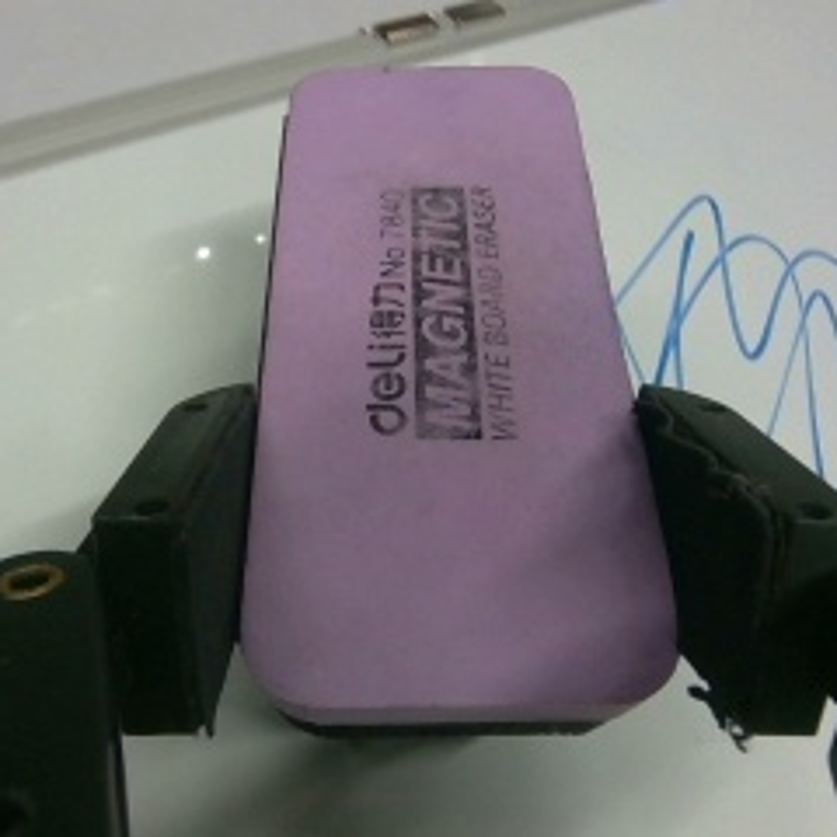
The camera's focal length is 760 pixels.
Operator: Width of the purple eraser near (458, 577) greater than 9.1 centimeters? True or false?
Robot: false
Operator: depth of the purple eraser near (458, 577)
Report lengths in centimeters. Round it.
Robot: 8 centimeters
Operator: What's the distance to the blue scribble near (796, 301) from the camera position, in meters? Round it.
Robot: 0.18 meters
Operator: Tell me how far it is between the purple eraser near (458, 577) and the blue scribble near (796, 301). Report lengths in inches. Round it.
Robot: 6 inches
